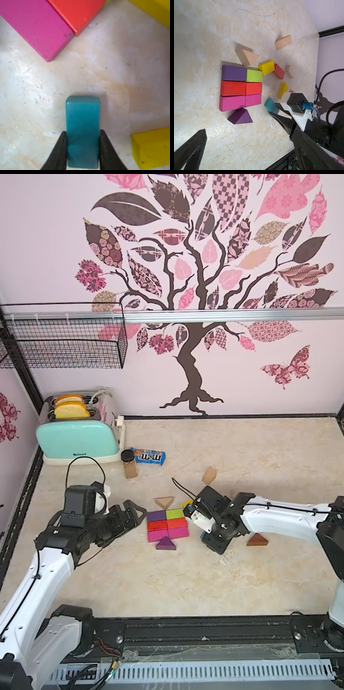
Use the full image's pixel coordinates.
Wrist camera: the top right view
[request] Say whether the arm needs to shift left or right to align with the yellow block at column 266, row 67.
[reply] Right.
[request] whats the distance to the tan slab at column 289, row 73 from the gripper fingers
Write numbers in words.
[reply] Thirty-five centimetres.
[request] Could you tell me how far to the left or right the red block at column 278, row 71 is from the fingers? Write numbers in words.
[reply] Right: eleven centimetres.
